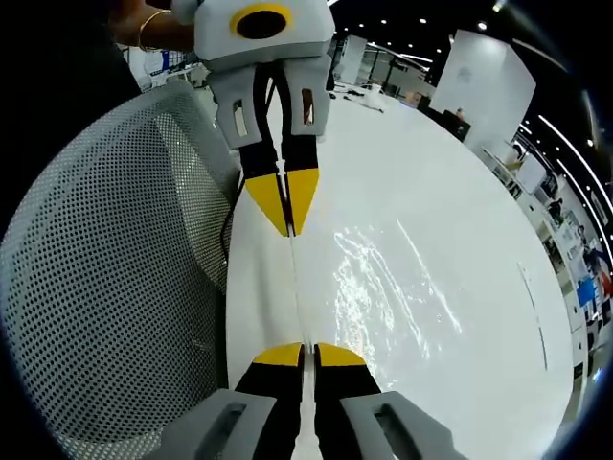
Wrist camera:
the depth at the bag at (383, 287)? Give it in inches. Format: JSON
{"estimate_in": 7.7}
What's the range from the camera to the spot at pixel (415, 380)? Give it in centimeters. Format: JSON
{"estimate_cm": 13.7}
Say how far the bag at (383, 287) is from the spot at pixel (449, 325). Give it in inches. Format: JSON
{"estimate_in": 3.9}
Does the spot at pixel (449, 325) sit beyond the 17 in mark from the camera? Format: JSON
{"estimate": false}
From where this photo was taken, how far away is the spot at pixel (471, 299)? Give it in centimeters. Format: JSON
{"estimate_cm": 20.2}
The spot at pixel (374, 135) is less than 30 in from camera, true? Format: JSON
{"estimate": true}
